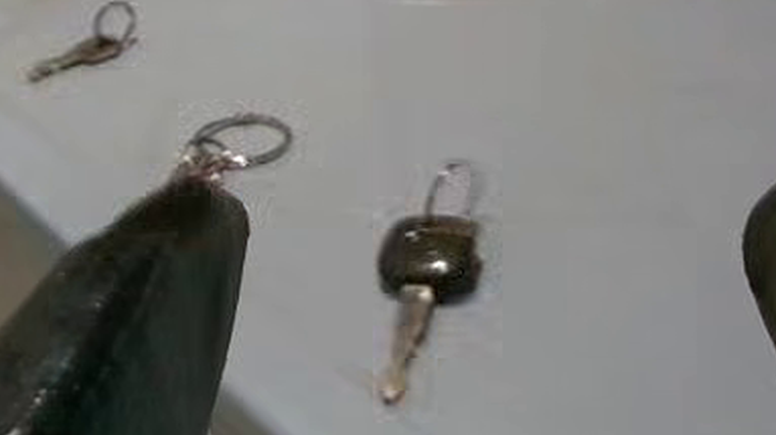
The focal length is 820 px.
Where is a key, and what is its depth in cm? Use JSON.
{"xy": [430, 266], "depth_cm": 27.3}
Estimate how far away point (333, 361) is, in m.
0.247
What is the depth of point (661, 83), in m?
0.401
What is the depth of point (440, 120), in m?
0.368
